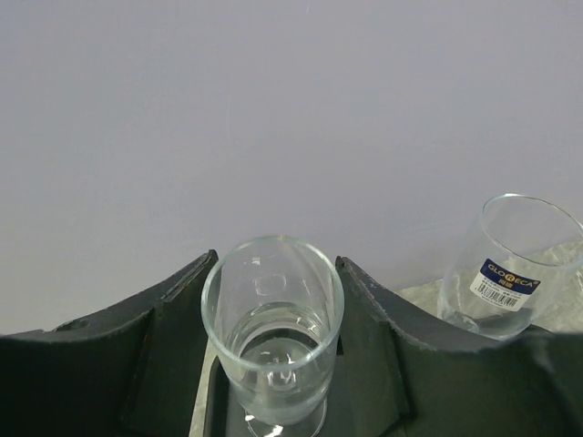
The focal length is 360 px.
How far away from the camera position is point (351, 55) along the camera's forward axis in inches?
8.22

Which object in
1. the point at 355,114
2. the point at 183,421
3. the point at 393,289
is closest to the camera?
the point at 183,421

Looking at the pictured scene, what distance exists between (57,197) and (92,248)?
0.050m

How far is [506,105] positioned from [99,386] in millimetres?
310

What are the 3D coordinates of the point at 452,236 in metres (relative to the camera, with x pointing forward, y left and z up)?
(0.373, -0.170, -0.016)

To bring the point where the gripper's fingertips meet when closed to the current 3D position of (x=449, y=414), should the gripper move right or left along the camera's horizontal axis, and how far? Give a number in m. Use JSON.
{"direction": "right", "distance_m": 0.029}

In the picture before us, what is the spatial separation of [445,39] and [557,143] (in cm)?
17.9

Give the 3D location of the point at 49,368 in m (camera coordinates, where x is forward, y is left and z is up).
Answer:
(0.049, 0.033, -0.020)

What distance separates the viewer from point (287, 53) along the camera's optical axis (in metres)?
0.198

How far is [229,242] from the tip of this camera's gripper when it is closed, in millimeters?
147

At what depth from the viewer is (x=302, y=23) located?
7.43 inches

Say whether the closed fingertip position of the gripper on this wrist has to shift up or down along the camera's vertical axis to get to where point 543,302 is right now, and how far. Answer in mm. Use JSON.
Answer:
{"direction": "down", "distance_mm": 25}

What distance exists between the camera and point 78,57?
171 mm

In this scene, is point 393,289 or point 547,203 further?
point 393,289

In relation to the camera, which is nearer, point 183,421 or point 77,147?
point 183,421

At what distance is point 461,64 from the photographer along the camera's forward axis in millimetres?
233

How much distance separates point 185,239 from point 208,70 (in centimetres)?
13.1

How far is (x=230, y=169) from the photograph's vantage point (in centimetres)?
24.1

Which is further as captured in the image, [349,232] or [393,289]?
[393,289]

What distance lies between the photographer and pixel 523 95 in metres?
0.266

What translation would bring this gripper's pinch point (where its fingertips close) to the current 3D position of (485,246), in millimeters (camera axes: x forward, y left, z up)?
(27, -103, 5)

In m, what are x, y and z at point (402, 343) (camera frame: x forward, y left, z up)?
(0.063, -0.020, -0.022)

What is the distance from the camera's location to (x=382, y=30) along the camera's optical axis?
0.666 feet

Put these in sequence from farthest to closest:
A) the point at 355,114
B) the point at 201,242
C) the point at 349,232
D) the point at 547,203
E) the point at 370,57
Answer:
the point at 349,232 → the point at 201,242 → the point at 355,114 → the point at 370,57 → the point at 547,203

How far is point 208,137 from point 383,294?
0.160m

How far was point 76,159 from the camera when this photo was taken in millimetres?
206
